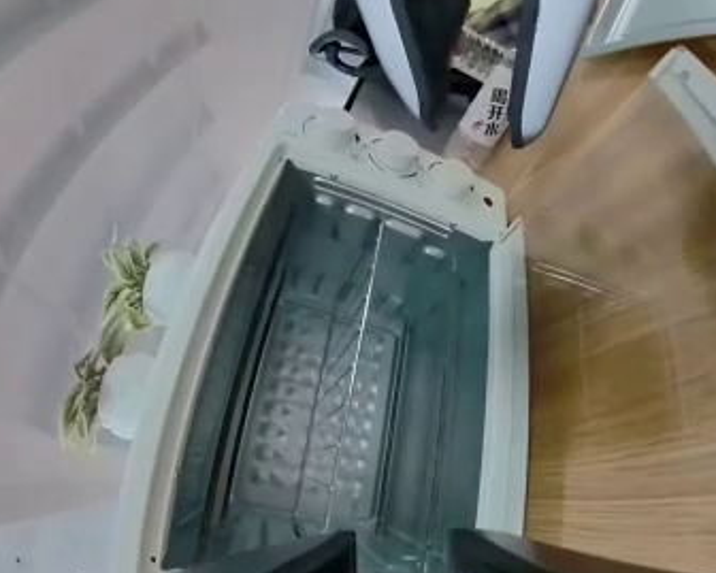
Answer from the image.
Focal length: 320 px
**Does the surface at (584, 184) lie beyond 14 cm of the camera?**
Yes.

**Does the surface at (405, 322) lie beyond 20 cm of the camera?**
Yes.

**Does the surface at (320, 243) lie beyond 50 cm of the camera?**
No.

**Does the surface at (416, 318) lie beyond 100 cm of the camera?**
No.

